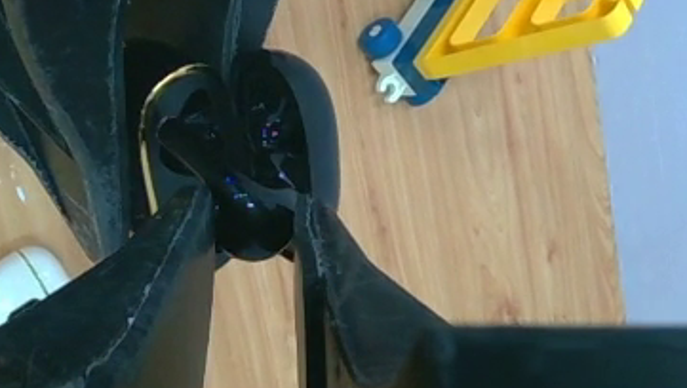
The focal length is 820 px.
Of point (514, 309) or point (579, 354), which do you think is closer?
point (579, 354)

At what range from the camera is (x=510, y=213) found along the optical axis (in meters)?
0.659

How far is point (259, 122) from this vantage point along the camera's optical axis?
0.158 meters

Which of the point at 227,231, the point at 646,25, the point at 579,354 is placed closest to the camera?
the point at 579,354

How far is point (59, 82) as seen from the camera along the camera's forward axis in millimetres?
132

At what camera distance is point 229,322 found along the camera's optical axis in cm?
50.3

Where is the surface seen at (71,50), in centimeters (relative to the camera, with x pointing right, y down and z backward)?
(-4.4, -2.3, -12.7)

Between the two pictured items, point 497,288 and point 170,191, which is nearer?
point 170,191

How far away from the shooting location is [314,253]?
0.108m

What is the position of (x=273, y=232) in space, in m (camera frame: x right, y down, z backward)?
(-0.012, 0.006, -0.143)

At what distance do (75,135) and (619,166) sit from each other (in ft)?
2.125

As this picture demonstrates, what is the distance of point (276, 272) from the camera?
1.709 ft

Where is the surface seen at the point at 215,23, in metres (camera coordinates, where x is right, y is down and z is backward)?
(-0.025, -0.033, -0.156)

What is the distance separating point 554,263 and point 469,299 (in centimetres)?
10.6

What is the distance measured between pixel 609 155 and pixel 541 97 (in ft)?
0.333

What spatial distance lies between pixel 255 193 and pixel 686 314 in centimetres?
66.2

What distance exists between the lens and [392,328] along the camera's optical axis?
84 millimetres

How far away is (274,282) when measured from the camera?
1.711 feet

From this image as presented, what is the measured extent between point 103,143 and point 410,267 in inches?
18.06

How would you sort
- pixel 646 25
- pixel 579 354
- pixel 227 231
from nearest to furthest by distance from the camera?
pixel 579 354
pixel 227 231
pixel 646 25

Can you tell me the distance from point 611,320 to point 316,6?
1.380 feet

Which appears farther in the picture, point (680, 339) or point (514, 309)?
point (514, 309)

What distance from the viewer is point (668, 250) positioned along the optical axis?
715 mm
